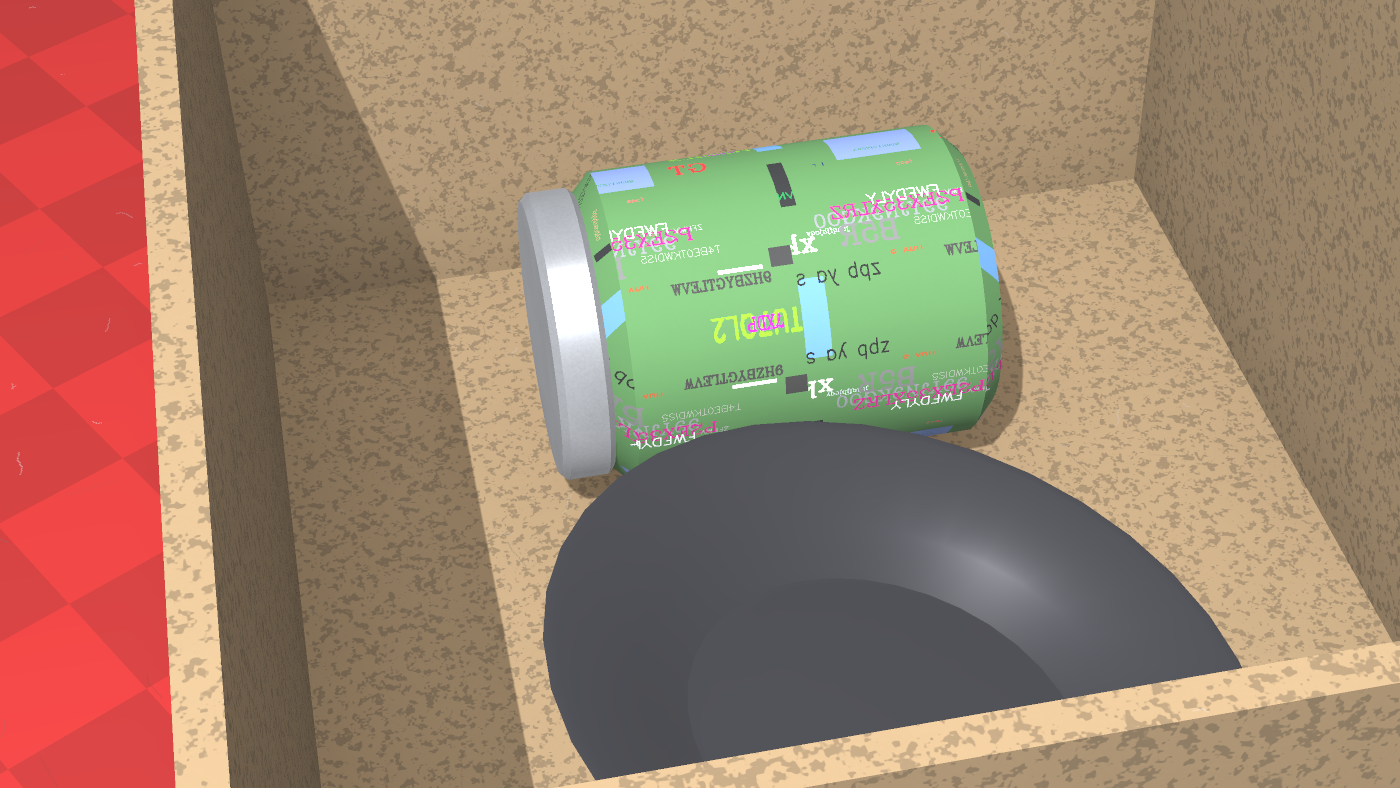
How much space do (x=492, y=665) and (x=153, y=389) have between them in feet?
0.53

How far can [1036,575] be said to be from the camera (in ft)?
2.08

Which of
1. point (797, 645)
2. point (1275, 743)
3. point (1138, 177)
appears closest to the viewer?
point (1275, 743)

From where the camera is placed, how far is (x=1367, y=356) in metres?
0.64

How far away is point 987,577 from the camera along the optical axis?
2.086 ft

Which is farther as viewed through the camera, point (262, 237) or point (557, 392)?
point (262, 237)

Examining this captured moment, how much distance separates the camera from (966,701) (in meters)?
0.61

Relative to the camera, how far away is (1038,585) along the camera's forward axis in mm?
634

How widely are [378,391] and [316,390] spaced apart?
0.02 meters

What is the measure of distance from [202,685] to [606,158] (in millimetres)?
413

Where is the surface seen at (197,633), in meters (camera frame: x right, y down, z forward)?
(-0.076, 0.036, 0.366)

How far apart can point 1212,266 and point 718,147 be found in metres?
0.16

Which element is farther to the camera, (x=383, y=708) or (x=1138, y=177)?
(x=1138, y=177)

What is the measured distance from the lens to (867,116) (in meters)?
0.76

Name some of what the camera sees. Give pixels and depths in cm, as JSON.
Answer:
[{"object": "jar", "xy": [761, 295], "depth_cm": 64.4}]

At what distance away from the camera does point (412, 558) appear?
679 mm

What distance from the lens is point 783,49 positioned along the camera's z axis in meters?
0.74

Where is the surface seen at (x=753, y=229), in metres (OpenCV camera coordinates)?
(0.014, -0.044, 0.648)
